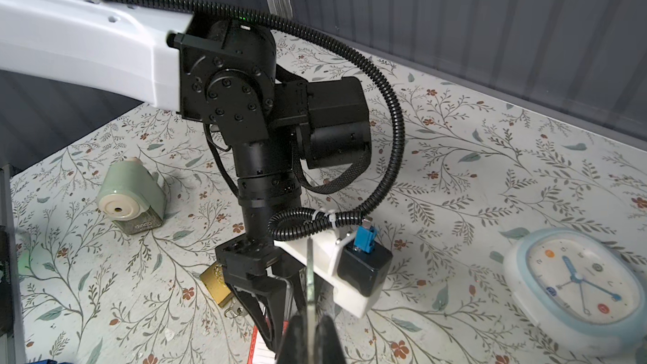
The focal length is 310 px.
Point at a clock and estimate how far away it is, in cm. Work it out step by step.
Location: (578, 291)
Opposite edges: (545, 332), (611, 251)
Apparent size = sqrt((611 - 545)^2 + (332 - 251)^2) = 104 px
Actual size: about 10.0 cm
Depth = focal length * actual size / apparent size = 310 * 10.0 / 104 = 29.8 cm
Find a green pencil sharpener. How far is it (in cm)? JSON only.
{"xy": [131, 199], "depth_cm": 41.0}
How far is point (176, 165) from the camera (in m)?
0.546
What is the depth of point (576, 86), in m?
0.457
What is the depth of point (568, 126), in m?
0.443
